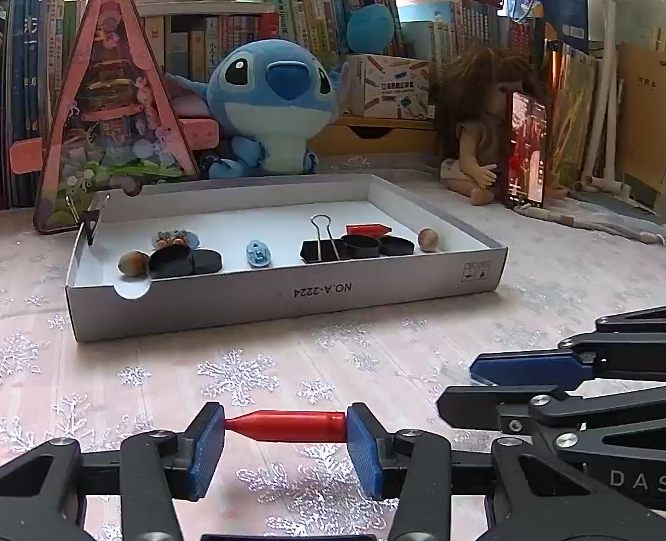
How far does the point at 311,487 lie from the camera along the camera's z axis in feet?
0.532

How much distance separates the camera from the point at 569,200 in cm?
65.8

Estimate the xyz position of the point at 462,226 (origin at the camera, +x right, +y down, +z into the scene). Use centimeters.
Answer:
(11.2, -3.9, 37.9)

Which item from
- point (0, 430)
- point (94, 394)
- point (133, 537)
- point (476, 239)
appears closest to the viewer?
point (133, 537)

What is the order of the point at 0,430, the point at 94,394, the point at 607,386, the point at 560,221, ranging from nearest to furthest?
the point at 0,430
the point at 94,394
the point at 607,386
the point at 560,221

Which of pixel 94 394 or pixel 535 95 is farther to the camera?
pixel 535 95

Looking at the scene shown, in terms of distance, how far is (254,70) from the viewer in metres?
0.440

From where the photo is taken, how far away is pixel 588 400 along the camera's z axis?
0.133 meters

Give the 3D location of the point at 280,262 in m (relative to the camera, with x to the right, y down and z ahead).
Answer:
(-0.041, -0.007, 0.349)

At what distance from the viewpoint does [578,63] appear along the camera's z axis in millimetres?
722

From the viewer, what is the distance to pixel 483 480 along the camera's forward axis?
0.303ft

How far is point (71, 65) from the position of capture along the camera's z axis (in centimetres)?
33.7

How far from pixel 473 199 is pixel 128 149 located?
426 millimetres

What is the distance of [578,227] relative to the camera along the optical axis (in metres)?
0.537

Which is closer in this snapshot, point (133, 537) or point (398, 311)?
point (133, 537)

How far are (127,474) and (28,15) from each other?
1.772ft

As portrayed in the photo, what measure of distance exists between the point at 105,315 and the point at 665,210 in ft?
3.081

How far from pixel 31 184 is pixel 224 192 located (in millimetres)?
245

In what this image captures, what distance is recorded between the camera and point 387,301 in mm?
297

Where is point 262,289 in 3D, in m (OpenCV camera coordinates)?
(-0.040, 0.010, 0.255)

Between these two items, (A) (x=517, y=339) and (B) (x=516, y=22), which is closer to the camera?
(A) (x=517, y=339)

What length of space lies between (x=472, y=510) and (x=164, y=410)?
0.465 ft

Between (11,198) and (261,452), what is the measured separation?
0.470 metres
